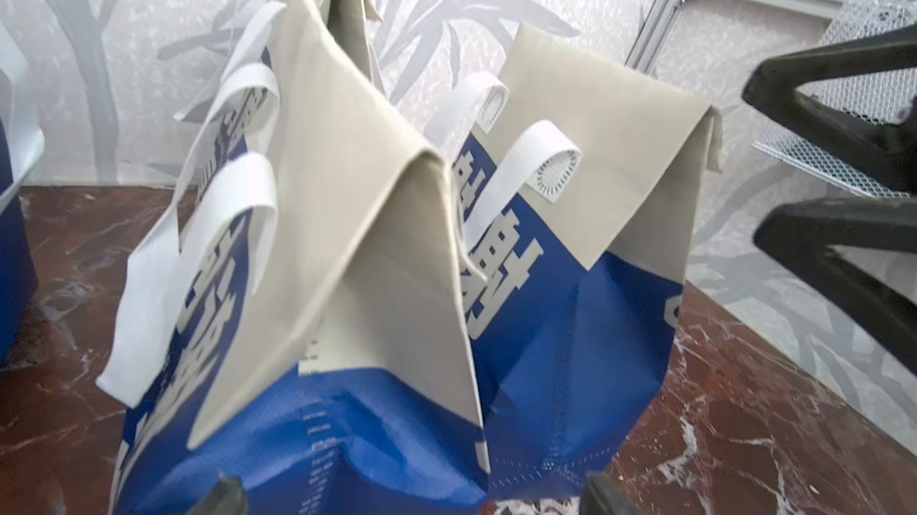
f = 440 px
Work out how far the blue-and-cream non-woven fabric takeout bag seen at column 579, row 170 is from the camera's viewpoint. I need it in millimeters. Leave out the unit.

215

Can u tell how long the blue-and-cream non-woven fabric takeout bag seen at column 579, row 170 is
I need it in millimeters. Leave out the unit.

259

